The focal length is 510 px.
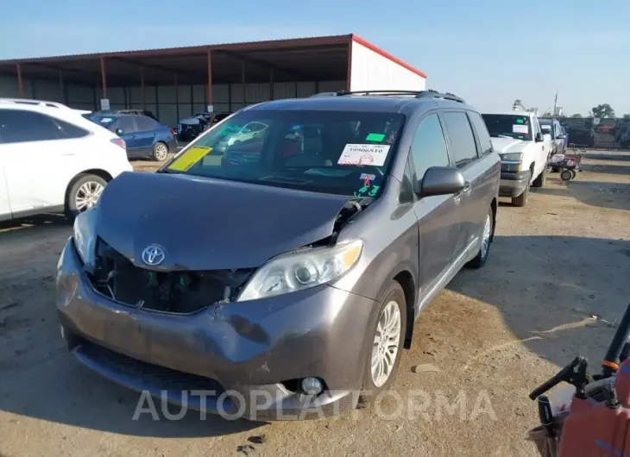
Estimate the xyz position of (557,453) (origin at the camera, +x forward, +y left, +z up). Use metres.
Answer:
(1.62, -0.77, -0.72)

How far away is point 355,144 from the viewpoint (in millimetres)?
3389

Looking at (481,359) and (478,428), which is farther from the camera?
(481,359)

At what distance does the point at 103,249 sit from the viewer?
9.12 feet

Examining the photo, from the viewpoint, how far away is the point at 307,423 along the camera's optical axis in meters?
2.80

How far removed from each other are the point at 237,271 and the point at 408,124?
1.67 meters

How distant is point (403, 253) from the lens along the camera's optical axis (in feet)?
9.63

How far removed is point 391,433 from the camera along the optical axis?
273 centimetres

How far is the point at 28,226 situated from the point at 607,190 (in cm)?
1299

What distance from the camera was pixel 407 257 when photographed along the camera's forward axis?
300 centimetres

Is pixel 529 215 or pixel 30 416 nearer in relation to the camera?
pixel 30 416

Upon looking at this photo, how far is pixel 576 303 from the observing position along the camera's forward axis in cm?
471

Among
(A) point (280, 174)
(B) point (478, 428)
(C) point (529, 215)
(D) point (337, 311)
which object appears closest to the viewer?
(D) point (337, 311)

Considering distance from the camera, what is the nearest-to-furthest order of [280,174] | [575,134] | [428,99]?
[280,174], [428,99], [575,134]

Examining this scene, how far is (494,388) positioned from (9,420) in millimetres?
2821

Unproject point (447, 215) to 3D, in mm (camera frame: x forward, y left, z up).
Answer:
(3771, -983, 99)

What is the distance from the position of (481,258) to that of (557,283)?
2.62 ft

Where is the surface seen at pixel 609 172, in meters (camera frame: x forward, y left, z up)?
(18.34, -10.64, 2.04)

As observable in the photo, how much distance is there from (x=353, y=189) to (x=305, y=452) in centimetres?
149

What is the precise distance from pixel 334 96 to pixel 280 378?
2.76 meters

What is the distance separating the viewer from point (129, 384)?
2.53m

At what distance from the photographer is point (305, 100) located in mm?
4020

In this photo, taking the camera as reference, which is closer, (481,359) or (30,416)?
(30,416)
